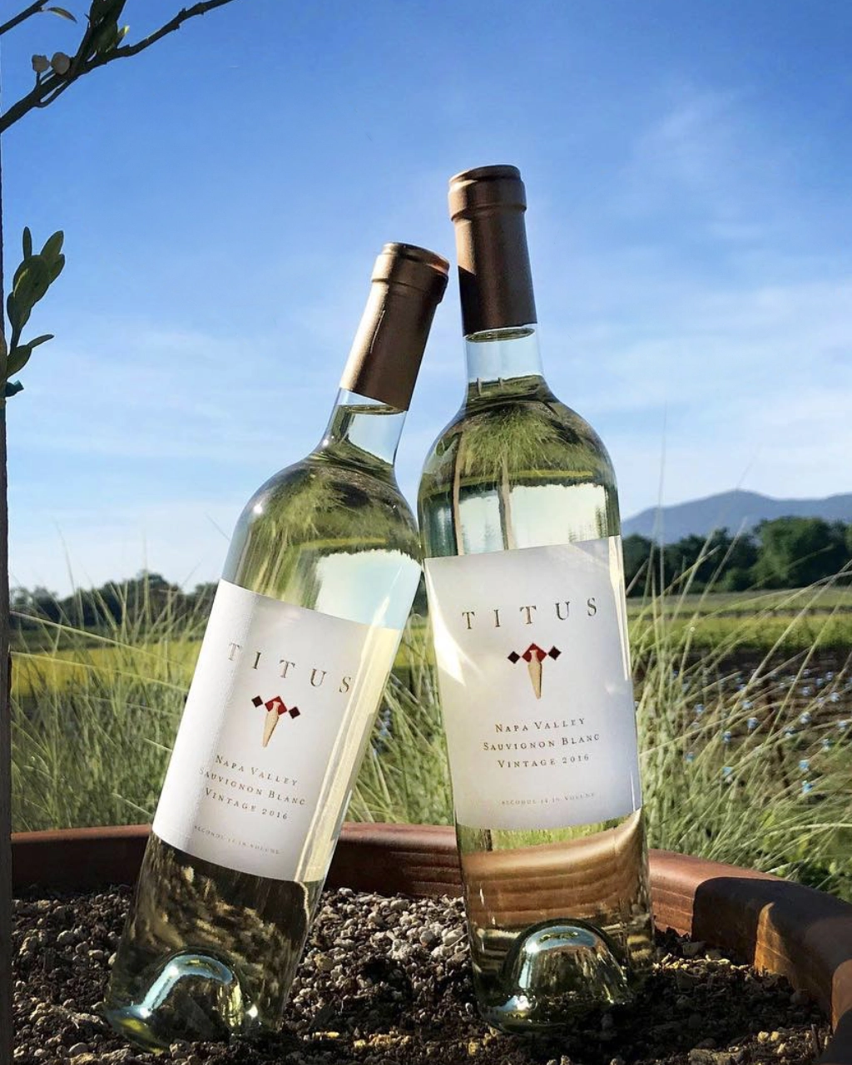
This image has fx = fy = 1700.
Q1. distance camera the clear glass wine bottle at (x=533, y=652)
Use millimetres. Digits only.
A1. 610

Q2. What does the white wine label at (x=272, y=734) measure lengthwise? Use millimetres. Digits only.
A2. 96

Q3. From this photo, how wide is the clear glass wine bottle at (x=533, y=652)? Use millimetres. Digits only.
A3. 68

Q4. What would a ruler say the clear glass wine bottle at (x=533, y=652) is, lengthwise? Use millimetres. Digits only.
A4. 311

